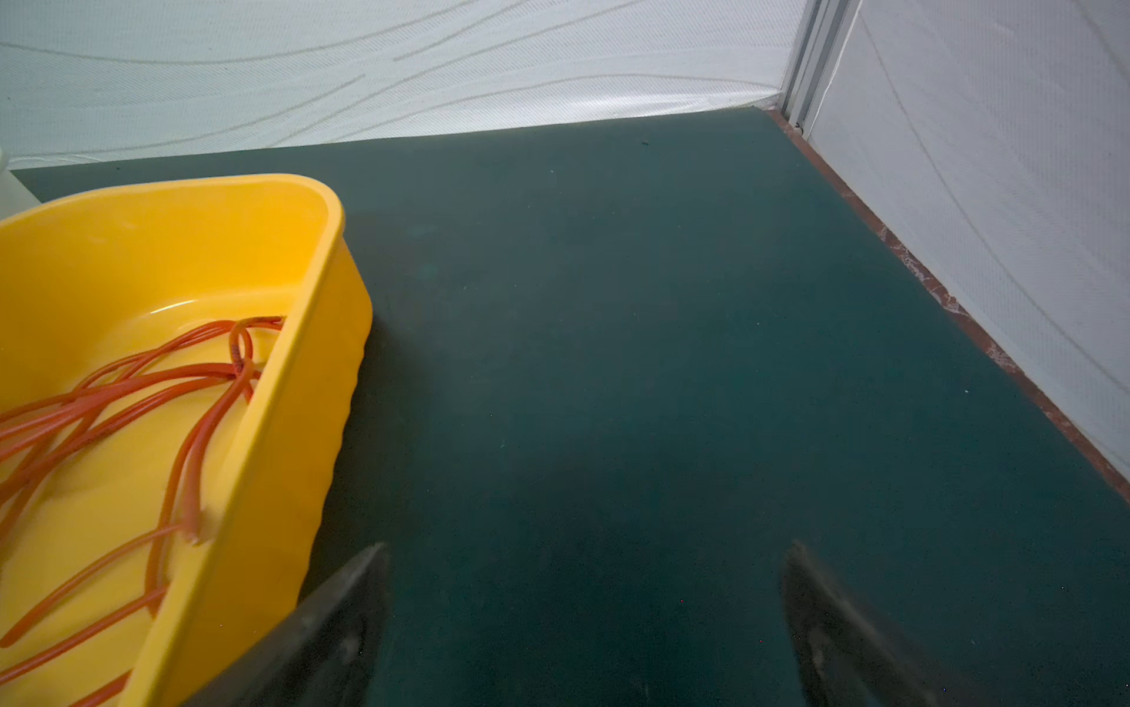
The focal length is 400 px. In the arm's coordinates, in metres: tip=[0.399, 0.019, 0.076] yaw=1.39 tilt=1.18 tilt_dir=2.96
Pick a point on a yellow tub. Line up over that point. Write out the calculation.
Yellow tub: at (123, 263)
Where the gripper would land: (581, 612)
Offset right in the image ≈ -0.238 m
Offset up in the image ≈ 0.143 m
Image right, in the arm's axes = (cos(yaw), sin(yaw)) = (cos(1.39), sin(1.39)) = (0.180, 0.984)
Image up, in the arm's axes = (-sin(yaw), cos(yaw)) = (-0.984, 0.180)
Move = offset right · image right + offset up · image up = -0.238 · (0.180, 0.984) + 0.143 · (-0.984, 0.180) = (-0.184, -0.208) m
Target = tip + move = (0.399, 0.019) + (-0.184, -0.208) = (0.215, -0.189) m
Length of the move = √((-0.184)² + (-0.208)²) = 0.278 m
Lined up before moving (within 0.02 m)? 0.278 ≥ 0.02, so no
